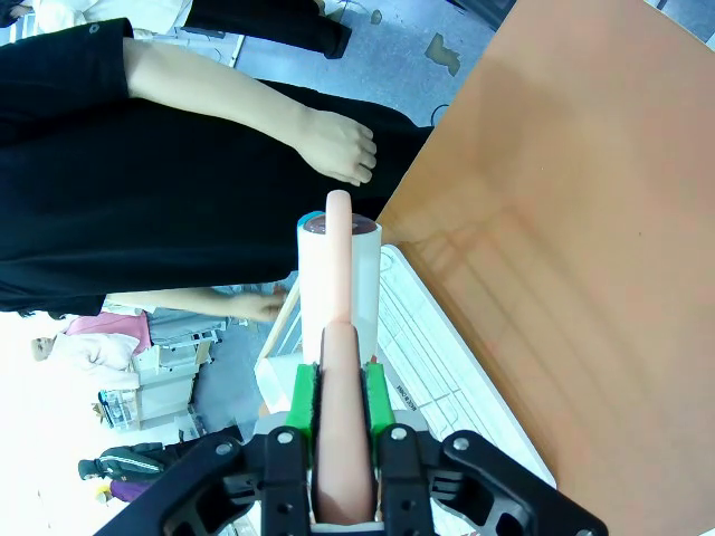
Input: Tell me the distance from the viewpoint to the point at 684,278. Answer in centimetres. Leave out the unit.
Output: 29
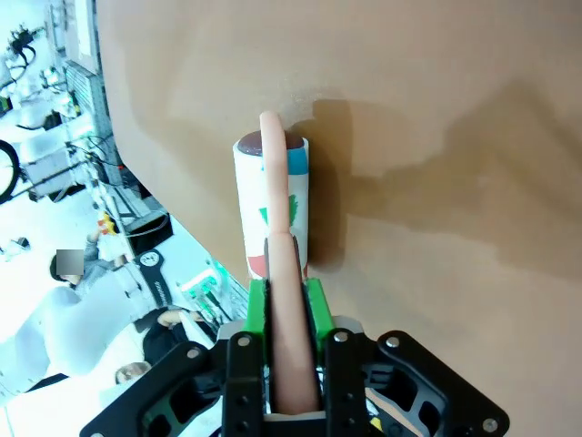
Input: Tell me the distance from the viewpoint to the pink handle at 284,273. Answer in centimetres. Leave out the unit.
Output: 16
